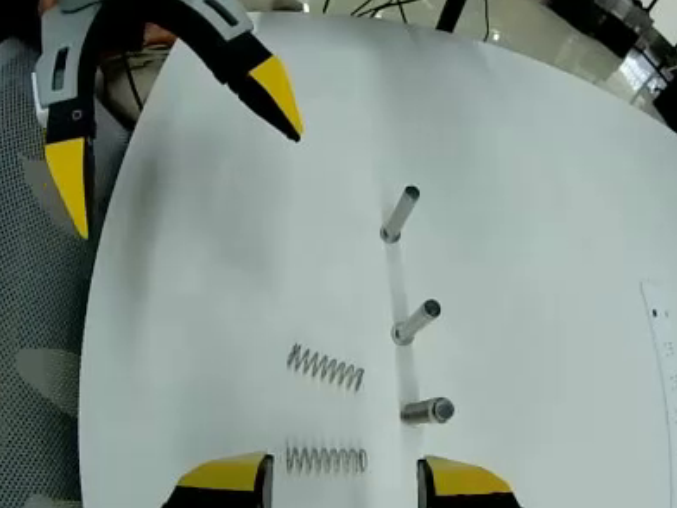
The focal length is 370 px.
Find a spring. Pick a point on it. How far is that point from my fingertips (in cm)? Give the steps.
Where the fingertips would meet: at (348, 468), depth: about 12.5 cm
Spring: at (306, 361), depth: about 24.9 cm
Ahead = object depth - fingertip depth = 24.9 - 12.5 = 12.4 cm
Right of the fingertips: about -2.6 cm
Down from the fingertips: about -2.0 cm
Straight-line distance = sqrt(ahead^2 + right^2 + down^2) = sqrt(12.4^2 + (-2.6)^2 + (-2.0)^2) = 12.8 cm
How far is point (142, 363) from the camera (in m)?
0.230
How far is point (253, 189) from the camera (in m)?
0.294
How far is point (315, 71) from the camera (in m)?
0.367
